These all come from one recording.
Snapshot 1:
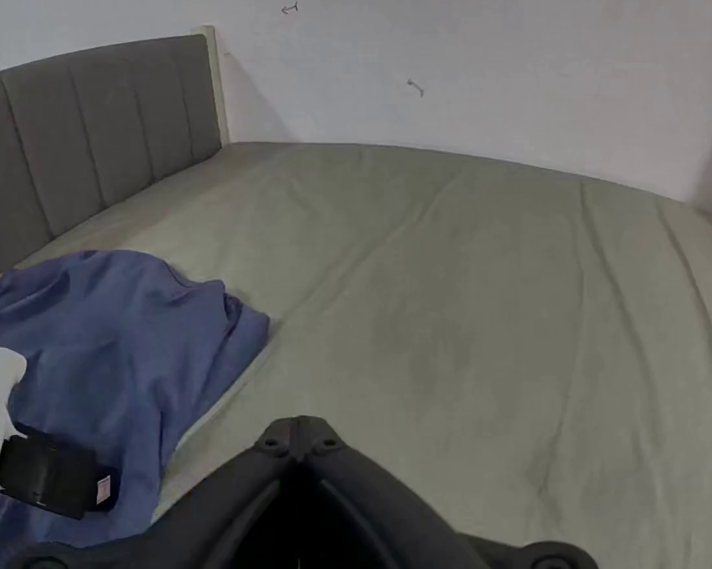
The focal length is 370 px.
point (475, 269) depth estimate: 45.8 cm
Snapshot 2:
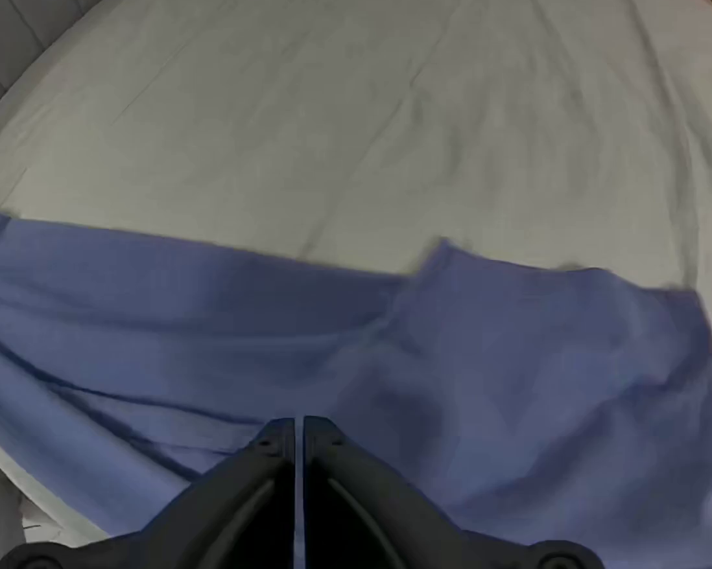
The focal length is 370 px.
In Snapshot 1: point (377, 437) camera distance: 27.1 cm
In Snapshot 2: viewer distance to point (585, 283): 17.4 cm
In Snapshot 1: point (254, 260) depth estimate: 47.6 cm
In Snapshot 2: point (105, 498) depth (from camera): 14.3 cm
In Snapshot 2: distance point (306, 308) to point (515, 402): 11.0 cm
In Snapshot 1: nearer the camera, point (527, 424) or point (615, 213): point (527, 424)
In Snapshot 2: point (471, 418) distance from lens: 15.4 cm
